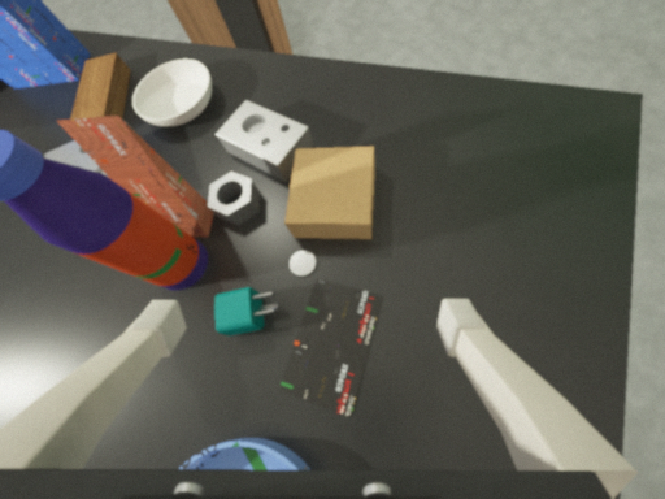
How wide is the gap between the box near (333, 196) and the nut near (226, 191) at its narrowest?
about 37 mm

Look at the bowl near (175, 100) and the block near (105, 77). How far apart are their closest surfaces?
about 34 mm

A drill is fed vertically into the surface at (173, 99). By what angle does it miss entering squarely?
about 0°

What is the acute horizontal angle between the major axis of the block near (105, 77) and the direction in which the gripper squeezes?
about 82°

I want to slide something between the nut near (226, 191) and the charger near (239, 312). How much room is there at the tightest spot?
about 67 mm

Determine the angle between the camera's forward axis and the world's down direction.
about 24°

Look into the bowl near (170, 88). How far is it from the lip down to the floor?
about 19 mm

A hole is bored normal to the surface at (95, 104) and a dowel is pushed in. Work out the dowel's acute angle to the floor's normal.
about 0°

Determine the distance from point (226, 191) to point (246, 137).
about 53 mm

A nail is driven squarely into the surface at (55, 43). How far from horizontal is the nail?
about 0°

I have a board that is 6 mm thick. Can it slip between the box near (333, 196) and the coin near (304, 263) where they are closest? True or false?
true

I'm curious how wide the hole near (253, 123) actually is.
about 23 mm

